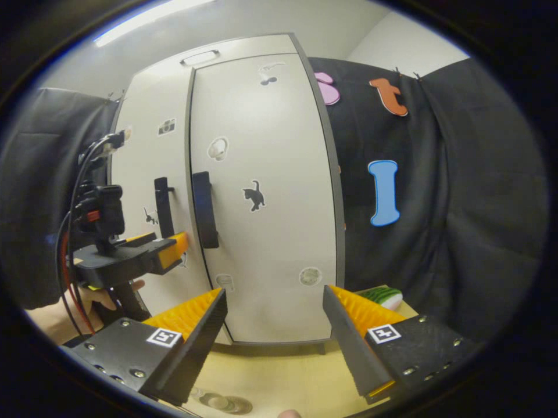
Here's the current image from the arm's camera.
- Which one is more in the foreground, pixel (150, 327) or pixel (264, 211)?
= pixel (150, 327)
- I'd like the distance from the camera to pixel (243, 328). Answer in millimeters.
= 355
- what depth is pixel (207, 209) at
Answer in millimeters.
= 290
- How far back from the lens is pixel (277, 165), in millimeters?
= 310
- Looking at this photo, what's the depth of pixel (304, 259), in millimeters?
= 323
